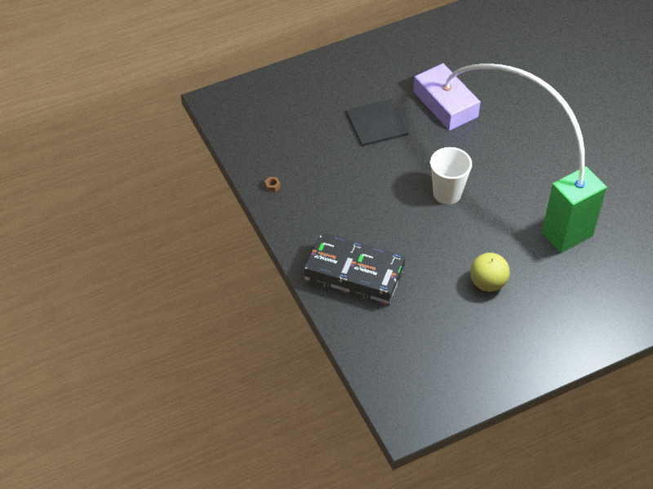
closest to lens, the tile at x=377, y=122 or pixel x=121, y=204	The tile at x=377, y=122.
pixel x=605, y=225 to the cup at x=450, y=174 straight line	0.30 metres.
the cup at x=450, y=174 depth from viewpoint	2.34 metres.
the nut at x=272, y=181 observed depth	2.35 metres.
